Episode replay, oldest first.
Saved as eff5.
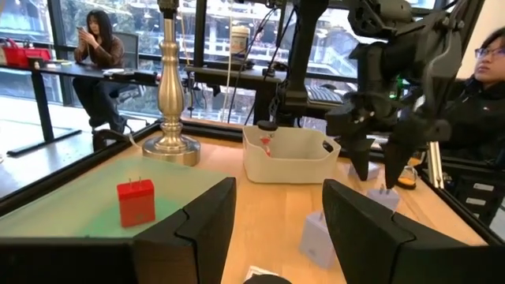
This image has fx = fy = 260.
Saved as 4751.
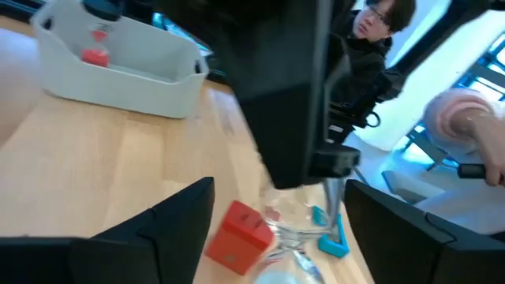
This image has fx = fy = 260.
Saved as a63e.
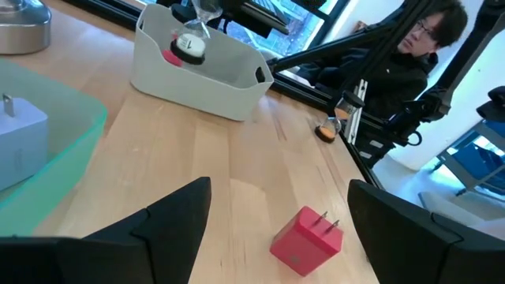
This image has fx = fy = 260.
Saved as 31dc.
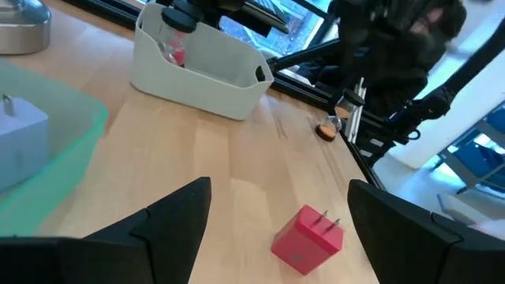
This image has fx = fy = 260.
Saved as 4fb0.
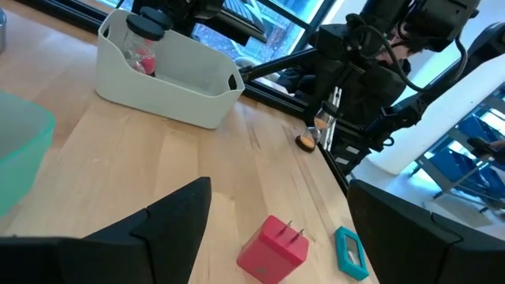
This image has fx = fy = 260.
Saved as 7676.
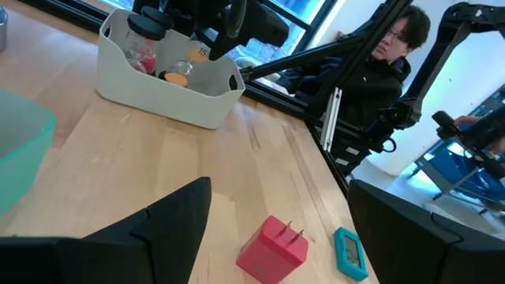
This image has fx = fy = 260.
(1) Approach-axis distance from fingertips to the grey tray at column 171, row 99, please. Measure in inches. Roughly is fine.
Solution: 10
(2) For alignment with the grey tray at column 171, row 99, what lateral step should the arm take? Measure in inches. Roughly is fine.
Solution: 5 left
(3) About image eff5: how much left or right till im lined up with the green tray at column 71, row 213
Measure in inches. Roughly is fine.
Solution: 10 left
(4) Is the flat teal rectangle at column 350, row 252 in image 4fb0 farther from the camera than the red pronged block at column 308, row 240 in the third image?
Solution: Yes
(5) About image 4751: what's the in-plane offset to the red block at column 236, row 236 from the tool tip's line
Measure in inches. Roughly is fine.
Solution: 1 left, 4 down
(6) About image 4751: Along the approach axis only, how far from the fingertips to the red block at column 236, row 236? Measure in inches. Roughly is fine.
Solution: 3
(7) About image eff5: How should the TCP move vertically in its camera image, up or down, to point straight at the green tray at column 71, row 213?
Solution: down
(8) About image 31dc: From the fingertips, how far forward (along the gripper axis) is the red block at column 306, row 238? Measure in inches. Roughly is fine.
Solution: 4
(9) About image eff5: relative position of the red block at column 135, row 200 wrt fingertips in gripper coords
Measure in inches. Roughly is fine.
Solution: 7 left, 5 down, 8 forward
